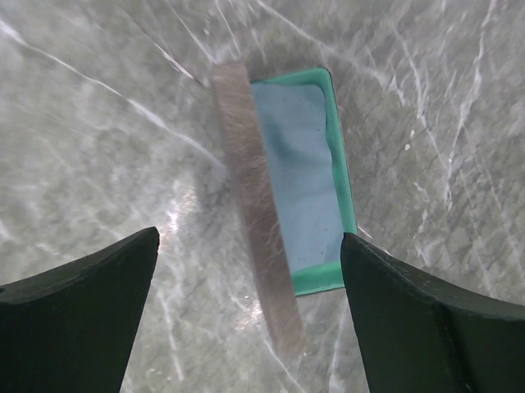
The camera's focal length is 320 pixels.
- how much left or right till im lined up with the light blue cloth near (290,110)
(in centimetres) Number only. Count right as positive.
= 2.5
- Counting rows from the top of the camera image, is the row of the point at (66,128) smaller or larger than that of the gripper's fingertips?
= smaller
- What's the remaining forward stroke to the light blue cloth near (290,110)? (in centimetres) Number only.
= 11.4
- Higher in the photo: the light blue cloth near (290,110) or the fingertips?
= the light blue cloth near (290,110)
